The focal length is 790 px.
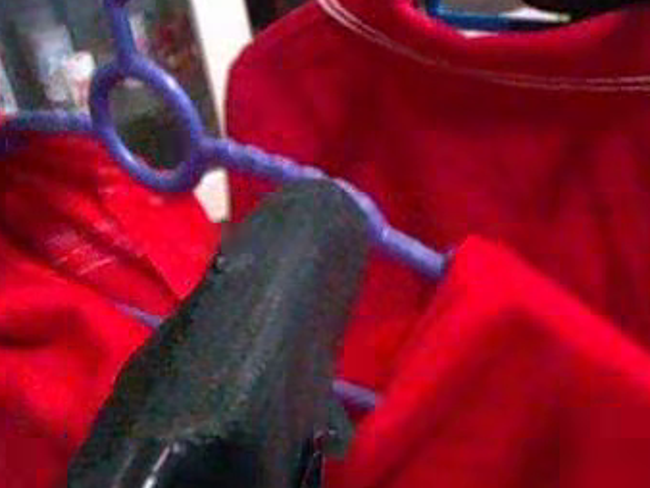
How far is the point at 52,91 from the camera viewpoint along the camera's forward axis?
914 mm

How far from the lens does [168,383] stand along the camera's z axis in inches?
2.66

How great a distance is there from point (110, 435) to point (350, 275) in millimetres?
38

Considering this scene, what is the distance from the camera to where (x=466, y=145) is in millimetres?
287

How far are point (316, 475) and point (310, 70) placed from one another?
238mm

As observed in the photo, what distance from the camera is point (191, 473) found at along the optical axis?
0.203 feet

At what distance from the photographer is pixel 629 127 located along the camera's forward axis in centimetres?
25.7

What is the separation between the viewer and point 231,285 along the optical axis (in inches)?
2.98

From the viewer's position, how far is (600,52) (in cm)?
24.8

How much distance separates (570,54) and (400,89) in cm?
6.6

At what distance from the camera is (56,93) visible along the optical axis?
3.006 ft

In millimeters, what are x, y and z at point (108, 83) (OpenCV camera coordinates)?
(-59, -45, 225)

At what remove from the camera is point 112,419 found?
6.7 centimetres

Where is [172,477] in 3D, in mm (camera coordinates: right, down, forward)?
(-11, 17, 62)

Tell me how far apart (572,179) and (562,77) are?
39mm

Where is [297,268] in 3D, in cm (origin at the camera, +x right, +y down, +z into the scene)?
(-0.3, 0.2, 7.8)
